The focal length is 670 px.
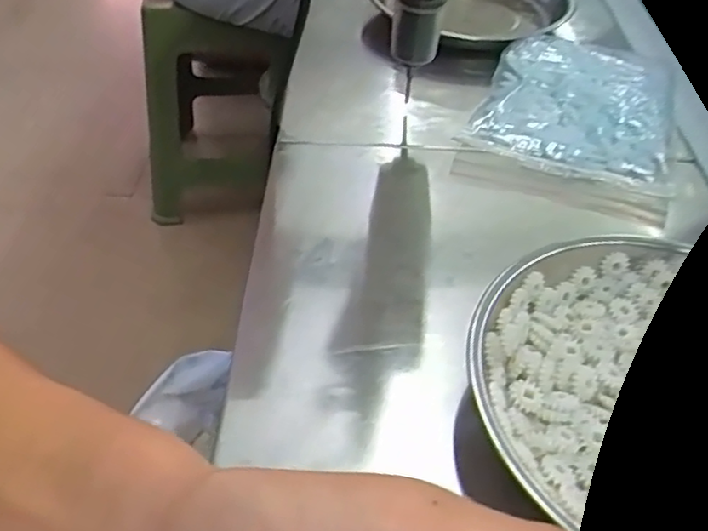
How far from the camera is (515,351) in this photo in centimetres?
32.1

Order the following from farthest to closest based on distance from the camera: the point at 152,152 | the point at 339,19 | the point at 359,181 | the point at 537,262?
the point at 152,152, the point at 339,19, the point at 359,181, the point at 537,262

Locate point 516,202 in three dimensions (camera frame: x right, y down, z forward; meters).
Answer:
(0.111, -0.043, 0.454)

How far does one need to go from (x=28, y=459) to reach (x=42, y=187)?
5.099 feet

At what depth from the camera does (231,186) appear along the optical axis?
1.373 meters

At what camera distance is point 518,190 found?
0.455 meters

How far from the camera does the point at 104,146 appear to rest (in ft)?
4.957

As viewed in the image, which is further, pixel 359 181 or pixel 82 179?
pixel 82 179

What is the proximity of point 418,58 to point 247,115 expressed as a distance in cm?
116.4

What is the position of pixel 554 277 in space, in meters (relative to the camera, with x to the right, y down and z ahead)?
(0.105, 0.006, 0.348)

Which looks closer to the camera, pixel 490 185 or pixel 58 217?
pixel 490 185

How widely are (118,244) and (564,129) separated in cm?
124.9

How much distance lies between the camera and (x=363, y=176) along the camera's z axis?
1.616 feet

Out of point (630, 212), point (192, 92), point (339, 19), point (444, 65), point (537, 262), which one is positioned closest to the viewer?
point (537, 262)

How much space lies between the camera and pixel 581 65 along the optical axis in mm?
514

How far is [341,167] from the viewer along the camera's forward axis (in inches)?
19.38

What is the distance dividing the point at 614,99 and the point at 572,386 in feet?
0.890

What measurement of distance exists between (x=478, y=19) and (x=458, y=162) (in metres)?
0.281

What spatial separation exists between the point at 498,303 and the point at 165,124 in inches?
47.97

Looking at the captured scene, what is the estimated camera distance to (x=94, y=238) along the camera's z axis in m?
1.532

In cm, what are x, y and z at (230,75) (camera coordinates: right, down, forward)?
(-29.0, -44.5, 155.9)

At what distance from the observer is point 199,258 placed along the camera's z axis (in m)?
1.494

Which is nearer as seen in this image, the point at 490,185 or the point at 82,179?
the point at 490,185
